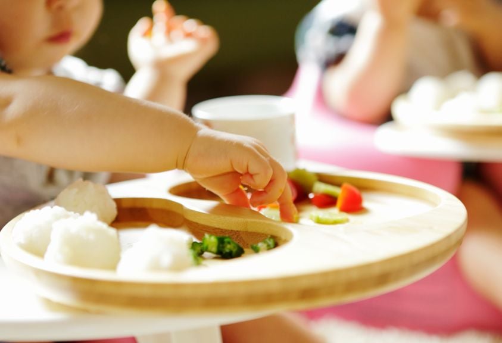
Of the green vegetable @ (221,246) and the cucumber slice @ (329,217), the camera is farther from the cucumber slice.
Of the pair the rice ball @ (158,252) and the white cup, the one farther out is the white cup.
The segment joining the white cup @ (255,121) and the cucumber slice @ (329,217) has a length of 14 cm.
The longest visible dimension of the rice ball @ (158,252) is 4 cm.
